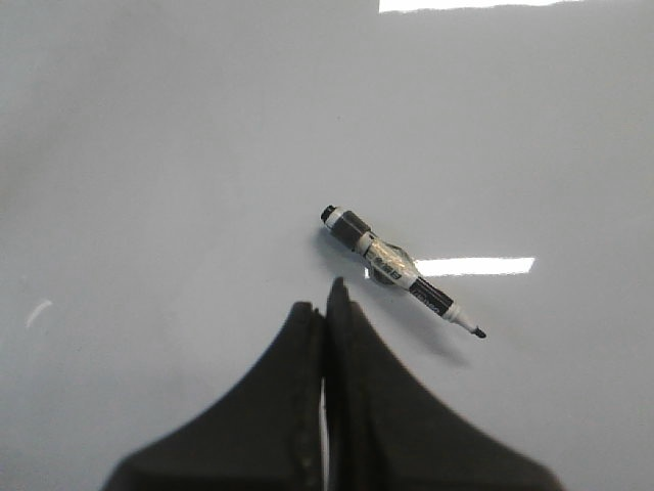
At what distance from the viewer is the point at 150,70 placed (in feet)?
1.313

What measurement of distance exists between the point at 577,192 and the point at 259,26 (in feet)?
0.915

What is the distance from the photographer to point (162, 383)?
35.4cm

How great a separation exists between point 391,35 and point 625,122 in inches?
7.54

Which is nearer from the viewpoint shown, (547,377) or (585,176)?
(547,377)

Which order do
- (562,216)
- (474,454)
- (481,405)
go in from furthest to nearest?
1. (562,216)
2. (481,405)
3. (474,454)

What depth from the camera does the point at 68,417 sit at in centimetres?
35.0

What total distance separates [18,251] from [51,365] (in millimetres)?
88

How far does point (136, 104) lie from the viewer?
15.53 inches

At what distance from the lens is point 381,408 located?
75 mm

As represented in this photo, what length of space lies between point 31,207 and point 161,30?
0.561 feet

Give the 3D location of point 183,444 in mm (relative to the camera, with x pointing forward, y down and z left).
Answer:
(61, 27, 18)

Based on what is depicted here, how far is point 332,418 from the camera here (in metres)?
0.100

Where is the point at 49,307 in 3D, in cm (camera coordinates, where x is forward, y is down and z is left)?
(36.5, 6.1, 20.1)

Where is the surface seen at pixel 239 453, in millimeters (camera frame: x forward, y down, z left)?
(59, 27, 10)

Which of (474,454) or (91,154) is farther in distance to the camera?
(91,154)

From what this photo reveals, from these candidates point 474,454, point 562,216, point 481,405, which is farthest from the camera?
point 562,216

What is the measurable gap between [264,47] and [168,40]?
7.8 cm

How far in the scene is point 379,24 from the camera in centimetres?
40.5

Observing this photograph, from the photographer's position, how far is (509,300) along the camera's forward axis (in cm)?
36.1

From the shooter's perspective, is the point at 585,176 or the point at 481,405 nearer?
the point at 481,405

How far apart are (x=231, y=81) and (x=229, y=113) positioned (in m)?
0.027

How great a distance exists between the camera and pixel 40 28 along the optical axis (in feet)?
1.343
